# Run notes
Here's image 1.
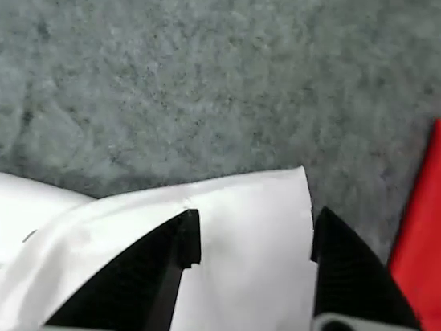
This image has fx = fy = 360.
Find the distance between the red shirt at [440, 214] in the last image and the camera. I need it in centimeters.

18.6

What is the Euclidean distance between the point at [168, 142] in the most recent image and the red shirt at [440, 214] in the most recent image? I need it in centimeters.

14.0

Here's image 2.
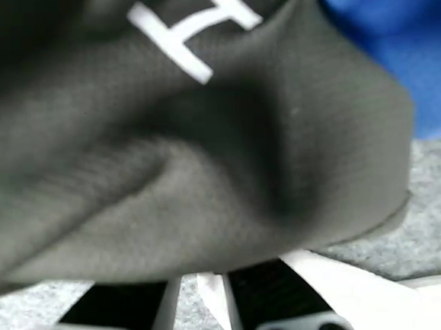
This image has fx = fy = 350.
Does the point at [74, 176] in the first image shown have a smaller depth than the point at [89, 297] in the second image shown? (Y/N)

N

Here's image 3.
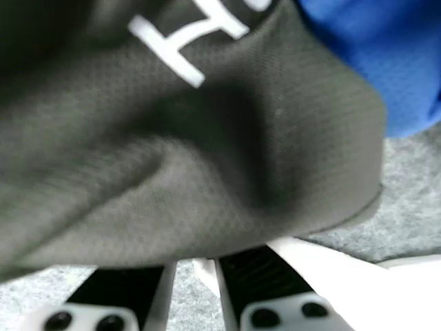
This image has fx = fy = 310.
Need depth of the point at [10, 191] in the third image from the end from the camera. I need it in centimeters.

16.4

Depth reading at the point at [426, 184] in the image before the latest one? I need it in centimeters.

10.2

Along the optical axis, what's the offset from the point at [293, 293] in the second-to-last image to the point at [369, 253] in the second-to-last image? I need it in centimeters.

3.4

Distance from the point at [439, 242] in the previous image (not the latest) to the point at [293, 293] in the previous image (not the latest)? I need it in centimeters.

6.3

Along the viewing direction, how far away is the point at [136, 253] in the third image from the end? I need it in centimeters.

10.5

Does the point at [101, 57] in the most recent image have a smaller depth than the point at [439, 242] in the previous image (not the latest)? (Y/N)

Y

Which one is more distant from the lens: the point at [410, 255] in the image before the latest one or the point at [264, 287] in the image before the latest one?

point at [410, 255] in the image before the latest one

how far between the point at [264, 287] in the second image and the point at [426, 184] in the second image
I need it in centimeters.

5.7

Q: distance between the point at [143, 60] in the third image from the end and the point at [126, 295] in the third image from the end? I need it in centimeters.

10.6

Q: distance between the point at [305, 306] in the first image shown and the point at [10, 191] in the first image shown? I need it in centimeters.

15.9

